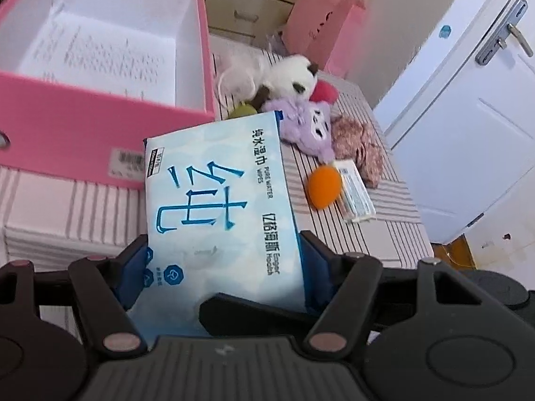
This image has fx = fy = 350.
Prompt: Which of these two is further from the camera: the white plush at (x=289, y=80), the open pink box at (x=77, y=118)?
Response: white plush

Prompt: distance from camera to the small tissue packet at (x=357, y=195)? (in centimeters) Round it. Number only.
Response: 41

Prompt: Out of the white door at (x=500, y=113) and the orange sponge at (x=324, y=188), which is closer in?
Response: orange sponge

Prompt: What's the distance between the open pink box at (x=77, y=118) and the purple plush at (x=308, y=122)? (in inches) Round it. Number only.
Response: 12

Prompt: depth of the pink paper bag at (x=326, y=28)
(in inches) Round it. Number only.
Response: 37

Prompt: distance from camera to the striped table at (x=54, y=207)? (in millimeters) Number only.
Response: 278

